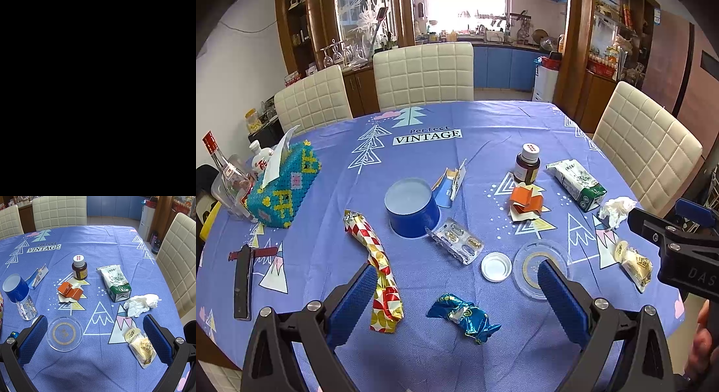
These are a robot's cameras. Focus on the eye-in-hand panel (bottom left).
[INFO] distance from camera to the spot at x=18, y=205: 990 millimetres.
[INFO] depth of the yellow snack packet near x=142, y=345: 219 millimetres.
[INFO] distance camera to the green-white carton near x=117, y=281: 305 millimetres.
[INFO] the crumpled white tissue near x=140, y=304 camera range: 283 millimetres.
